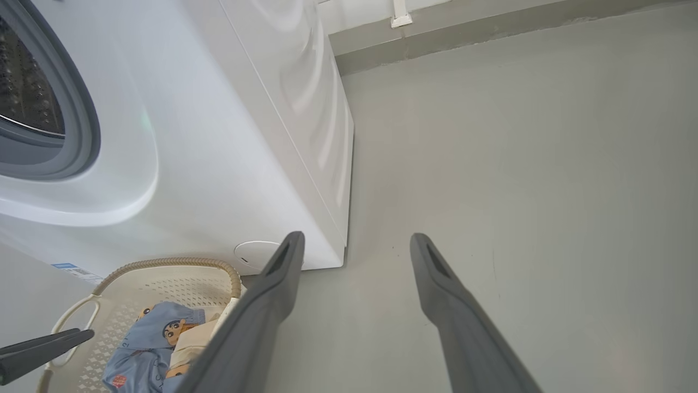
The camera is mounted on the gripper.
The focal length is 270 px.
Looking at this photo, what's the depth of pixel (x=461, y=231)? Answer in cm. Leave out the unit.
42.1
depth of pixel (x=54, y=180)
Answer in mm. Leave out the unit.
323
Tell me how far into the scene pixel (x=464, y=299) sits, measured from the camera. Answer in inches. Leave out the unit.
3.0
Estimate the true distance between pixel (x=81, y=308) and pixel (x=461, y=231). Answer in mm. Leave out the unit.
571
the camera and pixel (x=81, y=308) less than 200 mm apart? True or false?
false
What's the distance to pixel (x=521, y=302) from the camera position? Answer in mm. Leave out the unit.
334
